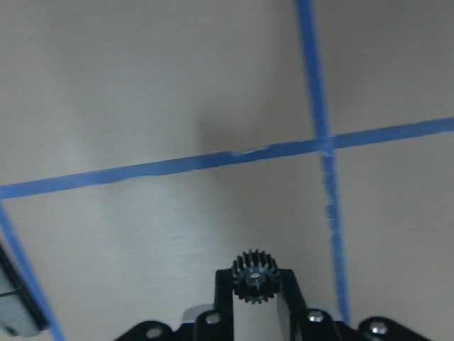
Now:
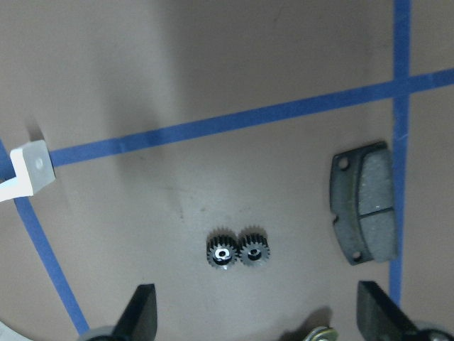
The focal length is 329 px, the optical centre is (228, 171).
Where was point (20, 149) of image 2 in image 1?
out of view
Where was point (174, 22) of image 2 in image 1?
out of view
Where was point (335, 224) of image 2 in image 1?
out of view
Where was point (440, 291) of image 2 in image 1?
out of view
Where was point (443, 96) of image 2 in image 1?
[31, 202]
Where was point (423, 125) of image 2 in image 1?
[23, 224]
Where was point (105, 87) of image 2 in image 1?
out of view
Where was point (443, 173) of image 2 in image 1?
[59, 264]
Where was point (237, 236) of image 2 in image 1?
out of view
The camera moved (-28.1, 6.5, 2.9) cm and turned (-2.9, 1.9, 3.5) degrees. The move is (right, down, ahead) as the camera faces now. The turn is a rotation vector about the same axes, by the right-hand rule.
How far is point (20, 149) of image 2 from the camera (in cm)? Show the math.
Match in image 1: out of view, so can't triangulate
Depth by eye: about 17.4 cm
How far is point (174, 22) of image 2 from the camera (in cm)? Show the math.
Match in image 1: out of view, so can't triangulate
Depth by eye: about 17.5 cm
